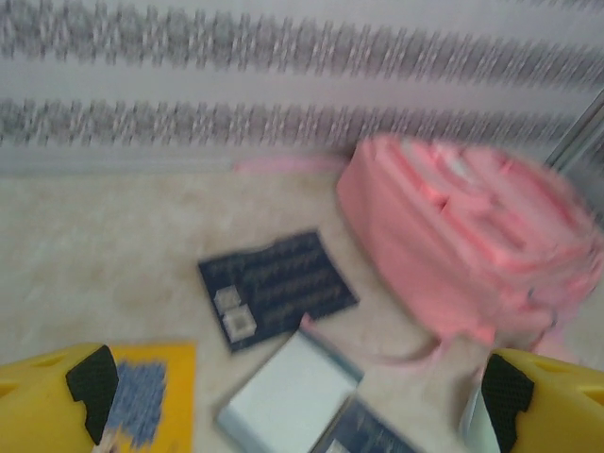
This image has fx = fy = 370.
**If I'm looking through this camera, how far away is the spot at (414, 269)?**
Roughly 47 cm.

**What's the camera's distance to the spot at (578, 236)?**
Roughly 56 cm.

**Can you tell how much farther the camera is from the spot at (103, 170) than from the spot at (439, 319)?**
Roughly 13 cm.

**I want to know how far the spot at (122, 64) is from the camera.**
Roughly 51 cm.

**Depth to the spot at (247, 262), please.**
Roughly 50 cm.

**please estimate depth for the spot at (126, 50)**
Roughly 50 cm.

